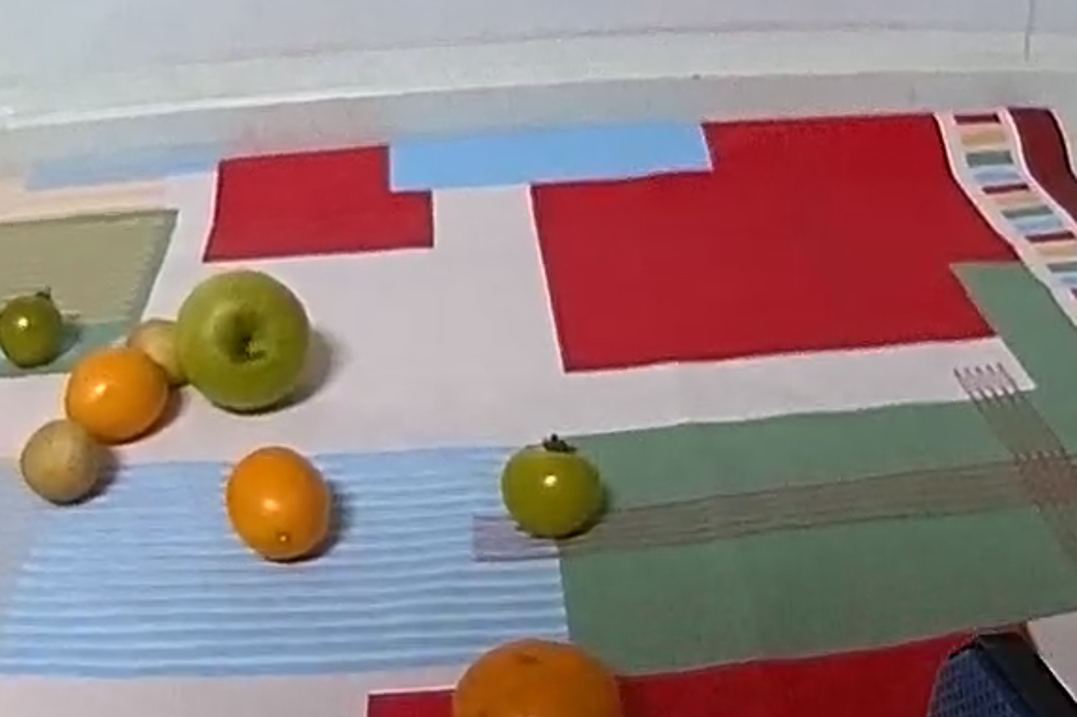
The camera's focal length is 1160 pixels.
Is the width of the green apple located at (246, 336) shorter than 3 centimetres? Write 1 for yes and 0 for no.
0
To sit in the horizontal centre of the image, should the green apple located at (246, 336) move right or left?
Right.
